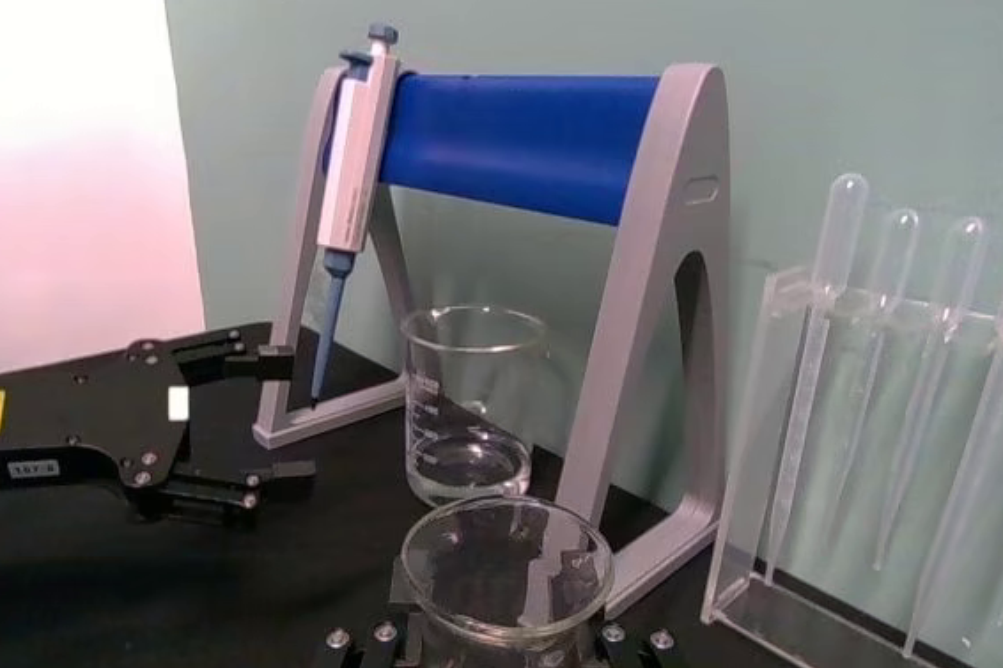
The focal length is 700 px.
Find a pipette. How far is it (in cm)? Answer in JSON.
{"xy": [369, 82], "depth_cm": 41.4}
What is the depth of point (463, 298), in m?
0.581
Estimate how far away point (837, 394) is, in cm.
35.5
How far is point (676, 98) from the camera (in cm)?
29.0
